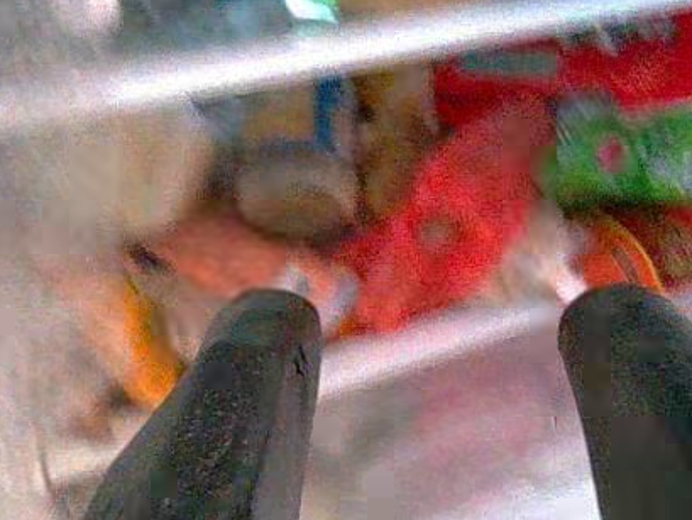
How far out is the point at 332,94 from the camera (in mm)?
458

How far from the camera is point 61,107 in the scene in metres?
0.290

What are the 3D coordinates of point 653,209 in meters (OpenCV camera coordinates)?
(0.203, -0.034, 0.441)

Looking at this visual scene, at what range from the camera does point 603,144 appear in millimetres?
438

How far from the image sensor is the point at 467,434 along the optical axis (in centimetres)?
53.6

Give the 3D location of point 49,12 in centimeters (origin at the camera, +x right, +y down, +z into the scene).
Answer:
(-10.7, -9.0, 26.2)

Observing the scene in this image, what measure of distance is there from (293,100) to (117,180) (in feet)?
0.476

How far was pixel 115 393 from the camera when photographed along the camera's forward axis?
0.419m

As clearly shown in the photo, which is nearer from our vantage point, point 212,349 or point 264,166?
point 212,349

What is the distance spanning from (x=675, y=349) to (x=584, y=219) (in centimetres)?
39.2

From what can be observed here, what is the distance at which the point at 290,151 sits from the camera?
46.0 cm

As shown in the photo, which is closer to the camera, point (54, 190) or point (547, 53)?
point (54, 190)

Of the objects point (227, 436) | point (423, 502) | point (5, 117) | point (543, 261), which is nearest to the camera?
point (227, 436)

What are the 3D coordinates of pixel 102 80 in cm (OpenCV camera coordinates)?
(-10.3, -7.6, 30.3)

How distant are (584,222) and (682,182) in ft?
0.220

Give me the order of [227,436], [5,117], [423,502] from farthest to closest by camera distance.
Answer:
[423,502] → [5,117] → [227,436]

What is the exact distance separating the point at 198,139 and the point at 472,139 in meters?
0.175

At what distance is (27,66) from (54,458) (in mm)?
222

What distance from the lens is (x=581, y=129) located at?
44.2cm

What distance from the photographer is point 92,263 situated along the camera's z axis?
37.6cm

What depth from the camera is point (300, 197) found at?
462 millimetres

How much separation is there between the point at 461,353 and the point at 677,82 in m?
0.234

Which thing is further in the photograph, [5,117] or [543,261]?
[543,261]
